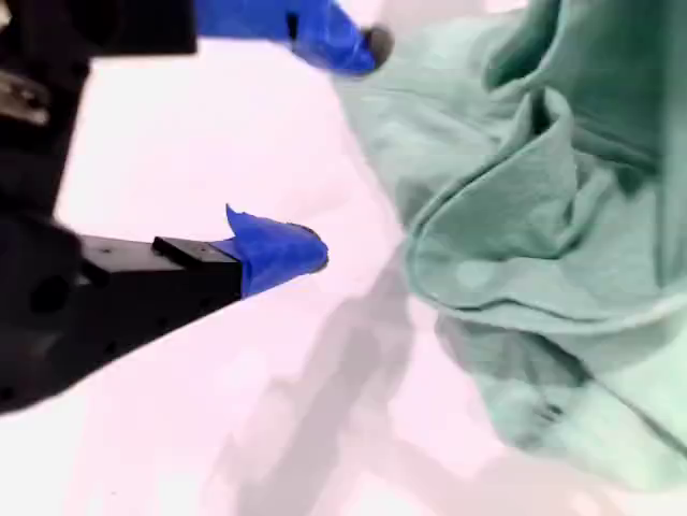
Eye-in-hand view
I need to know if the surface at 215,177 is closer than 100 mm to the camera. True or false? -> false
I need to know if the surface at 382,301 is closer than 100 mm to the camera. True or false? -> false
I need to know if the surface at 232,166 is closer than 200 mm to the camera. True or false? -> false
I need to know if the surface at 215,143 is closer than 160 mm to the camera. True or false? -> false
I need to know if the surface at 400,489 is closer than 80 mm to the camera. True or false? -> false
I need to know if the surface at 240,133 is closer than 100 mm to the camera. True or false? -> false
